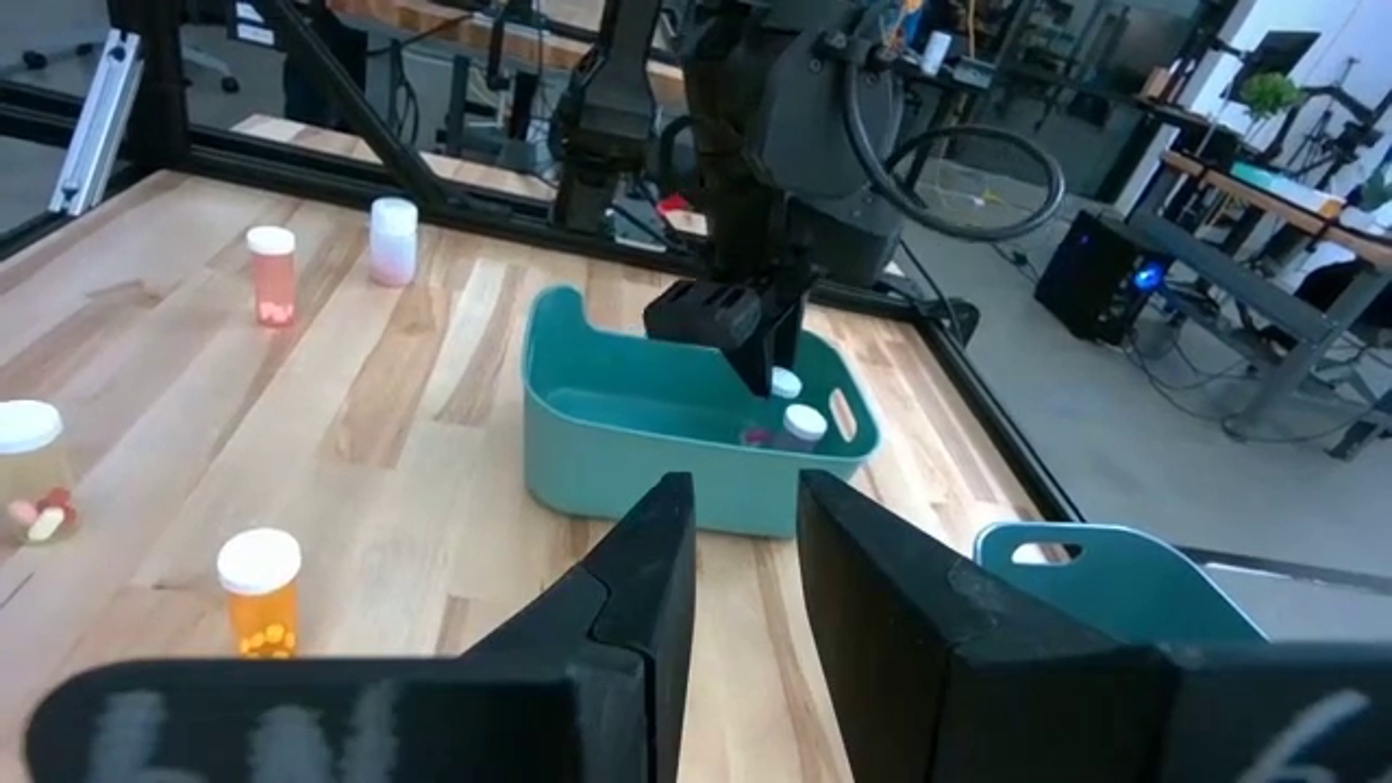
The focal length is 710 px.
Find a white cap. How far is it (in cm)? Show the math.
Location: (257, 555)
Edge pixels: (258, 529), (258, 594)
Span in pixels = 594 − 529 = 65 px
True span ≈ 2.5 cm
Distance = focal length × true span ÷ span in pixels = 710 × 2.5 ÷ 65 = 27.3 cm
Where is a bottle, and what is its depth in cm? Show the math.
Location: (394, 225)
Edge pixels: (393, 199), (393, 286)
Span in pixels = 286 − 199 = 87 px
True span ≈ 6.5 cm
Distance = focal length × true span ÷ span in pixels = 710 × 6.5 ÷ 87 = 53.0 cm
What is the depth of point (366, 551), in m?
0.34
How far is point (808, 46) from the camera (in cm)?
27.7
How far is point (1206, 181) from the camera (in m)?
2.91
